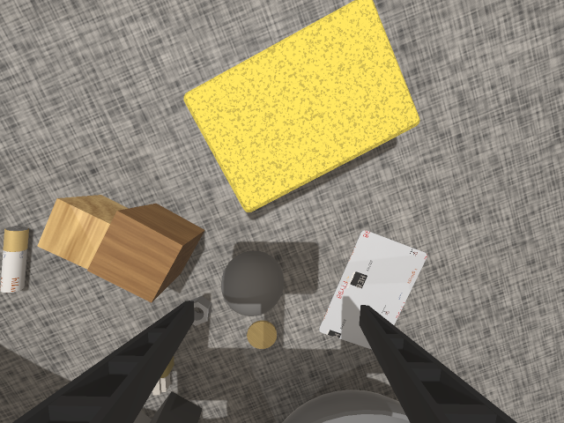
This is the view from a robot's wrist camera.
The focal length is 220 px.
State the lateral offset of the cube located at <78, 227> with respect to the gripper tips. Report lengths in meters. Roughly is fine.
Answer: Left by 0.11 m
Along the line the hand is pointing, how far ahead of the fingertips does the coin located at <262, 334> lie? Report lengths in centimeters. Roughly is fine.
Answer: ~3 cm
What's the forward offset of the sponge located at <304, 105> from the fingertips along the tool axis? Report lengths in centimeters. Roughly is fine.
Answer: ~1 cm
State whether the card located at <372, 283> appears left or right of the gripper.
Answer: Right
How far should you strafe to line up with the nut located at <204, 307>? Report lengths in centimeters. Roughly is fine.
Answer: Left by 5 cm
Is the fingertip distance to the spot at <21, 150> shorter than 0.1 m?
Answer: No
